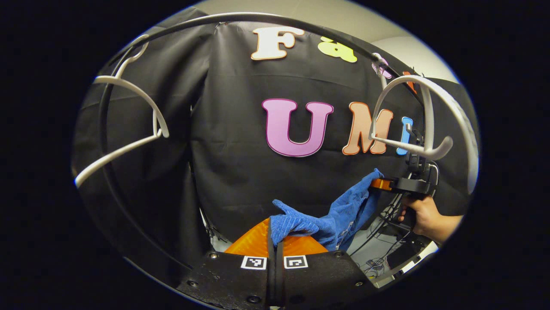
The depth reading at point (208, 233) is 67.7 cm.
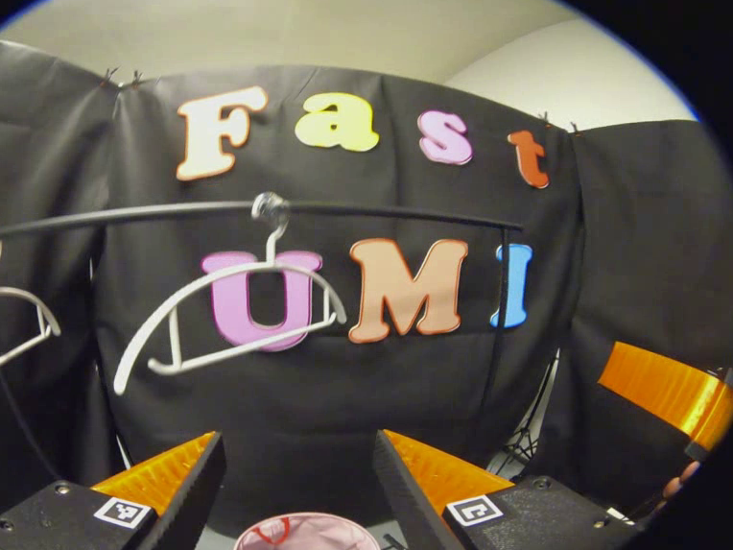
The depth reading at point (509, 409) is 81.7 cm.
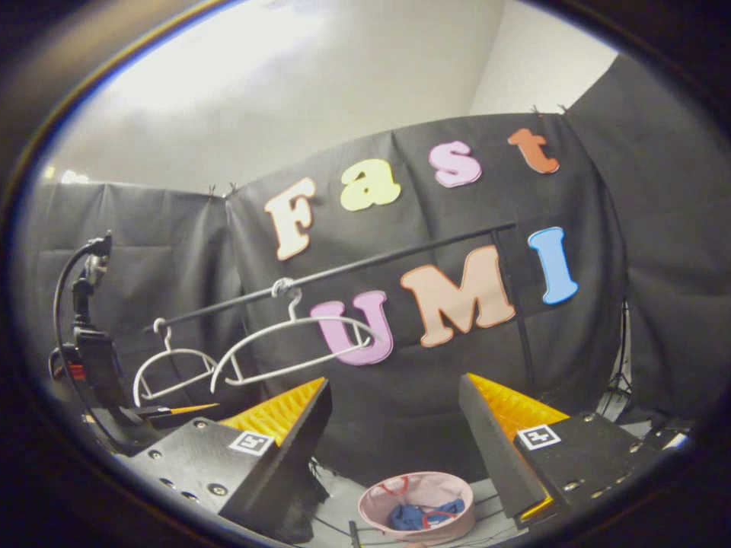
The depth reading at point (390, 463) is 74.1 cm.
